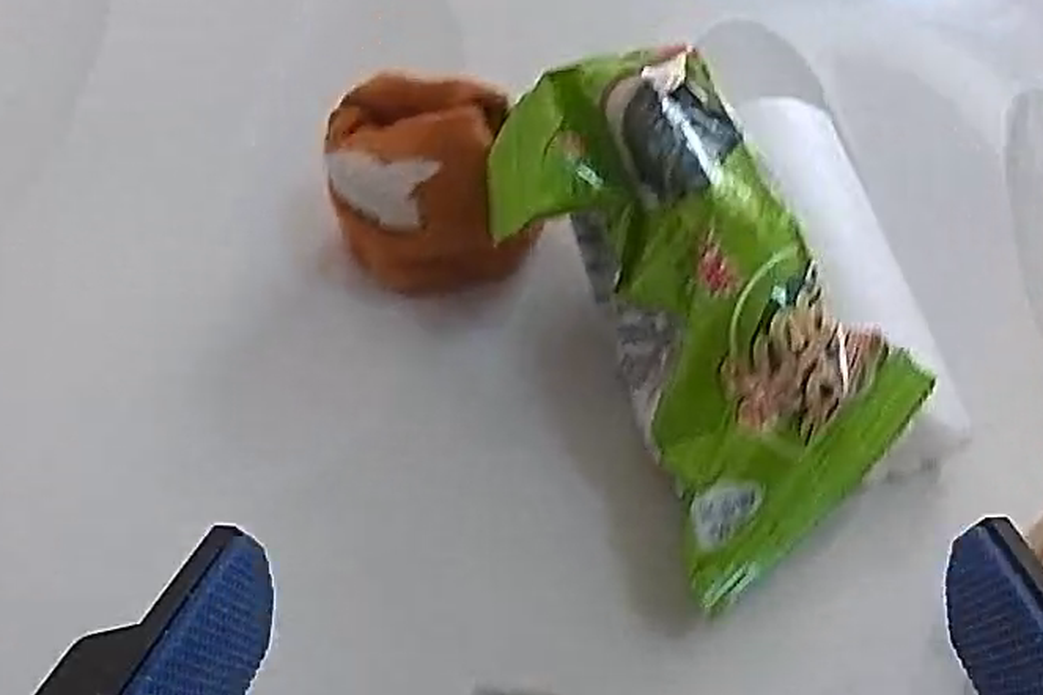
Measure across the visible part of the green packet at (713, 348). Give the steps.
Real size ≈ 10.8 cm
Edge pixels: (529, 92), (830, 510)
Size in the image = √((830 − 529)² + (510 − 92)²) = 515 px
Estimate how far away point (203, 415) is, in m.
0.203
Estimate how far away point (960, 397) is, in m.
0.245
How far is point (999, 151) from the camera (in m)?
0.307
